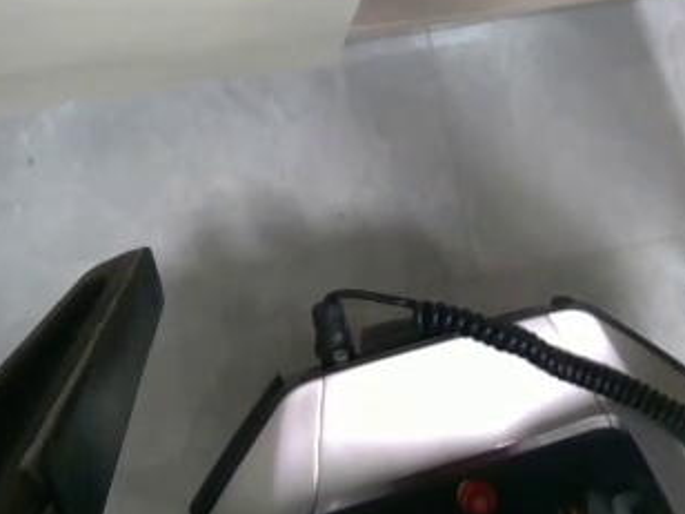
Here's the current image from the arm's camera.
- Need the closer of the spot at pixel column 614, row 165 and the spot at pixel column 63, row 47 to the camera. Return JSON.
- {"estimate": "spot at pixel column 63, row 47"}
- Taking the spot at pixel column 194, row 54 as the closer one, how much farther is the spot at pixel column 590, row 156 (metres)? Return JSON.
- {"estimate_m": 0.279}
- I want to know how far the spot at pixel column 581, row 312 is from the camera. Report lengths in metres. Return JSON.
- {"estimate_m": 0.573}
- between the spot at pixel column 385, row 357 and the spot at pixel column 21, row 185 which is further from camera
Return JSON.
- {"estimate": "spot at pixel column 21, row 185"}
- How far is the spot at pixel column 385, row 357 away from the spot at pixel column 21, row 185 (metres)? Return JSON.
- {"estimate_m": 0.427}
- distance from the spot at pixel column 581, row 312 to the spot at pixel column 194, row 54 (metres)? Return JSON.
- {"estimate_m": 0.358}
